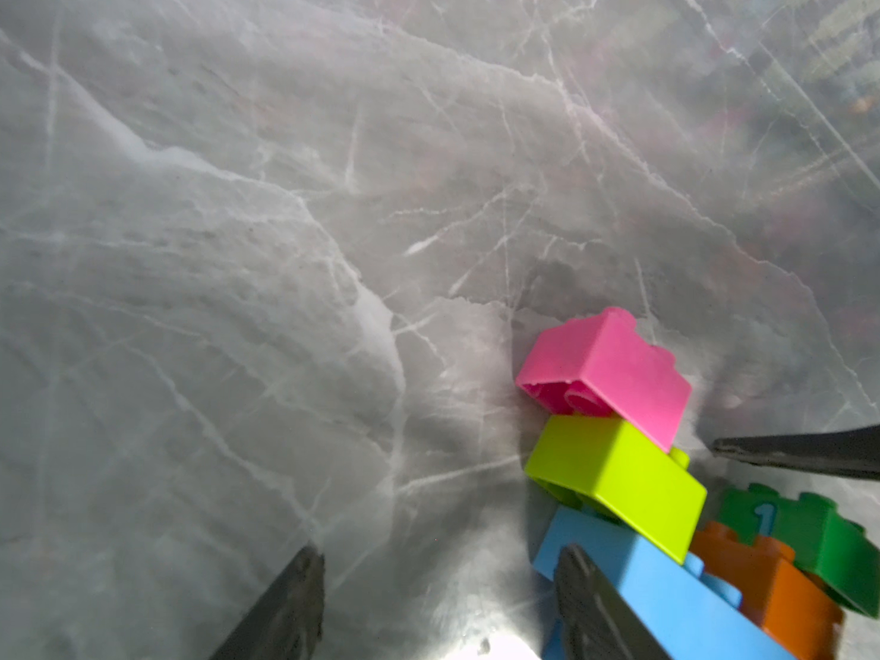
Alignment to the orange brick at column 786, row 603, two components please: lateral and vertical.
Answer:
right by 8.5 centimeters / down by 1.2 centimeters
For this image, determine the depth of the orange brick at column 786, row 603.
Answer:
approximately 10.0 centimeters
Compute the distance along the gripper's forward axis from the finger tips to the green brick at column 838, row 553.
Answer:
approximately 0.8 centimeters
